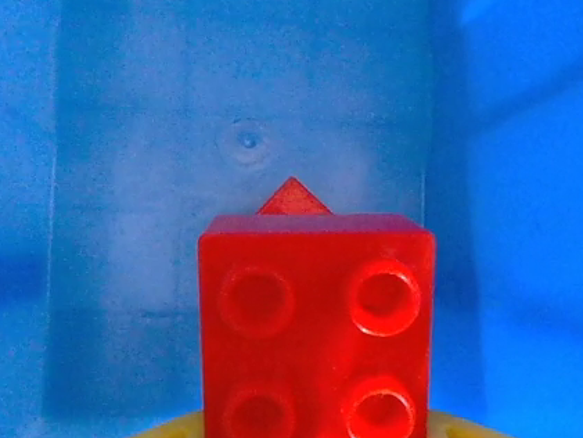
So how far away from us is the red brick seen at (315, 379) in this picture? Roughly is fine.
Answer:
Around 70mm.
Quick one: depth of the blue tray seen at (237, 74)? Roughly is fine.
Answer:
I'd estimate 185mm.
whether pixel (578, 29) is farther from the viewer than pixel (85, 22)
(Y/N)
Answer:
N.
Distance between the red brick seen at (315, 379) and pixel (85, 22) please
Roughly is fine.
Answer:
It's about 155mm.
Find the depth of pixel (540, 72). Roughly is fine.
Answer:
Approximately 126mm.
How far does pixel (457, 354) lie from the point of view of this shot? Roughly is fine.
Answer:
Close to 157mm.
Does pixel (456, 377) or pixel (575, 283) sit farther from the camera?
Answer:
Pixel (456, 377), it's more distant.
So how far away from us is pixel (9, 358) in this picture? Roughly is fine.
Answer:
It's roughly 146mm from the lens.
